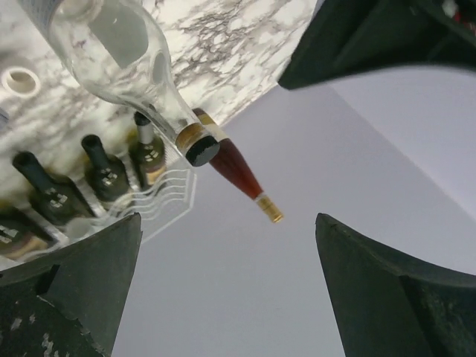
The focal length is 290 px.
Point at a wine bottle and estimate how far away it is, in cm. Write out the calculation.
Pixel: (230, 163)
Edge pixels: (223, 176), (244, 159)
Size in pixels = sqrt((244 - 223)**2 + (176 - 159)**2) = 27 px
True size ~ 6.3 cm
Distance from the camera = focal length * true size / size in pixels = 290 * 6.3 / 27 = 67.7 cm
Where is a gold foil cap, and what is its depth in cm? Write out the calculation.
Pixel: (268, 207)
Edge pixels: (259, 197), (279, 219)
Size in pixels = sqrt((279 - 259)**2 + (219 - 197)**2) = 30 px
True size ~ 6.7 cm
Distance from the camera = focal length * true size / size in pixels = 290 * 6.7 / 30 = 64.8 cm
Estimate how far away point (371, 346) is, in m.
0.084
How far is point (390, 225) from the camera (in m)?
0.801
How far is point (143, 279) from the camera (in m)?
0.775
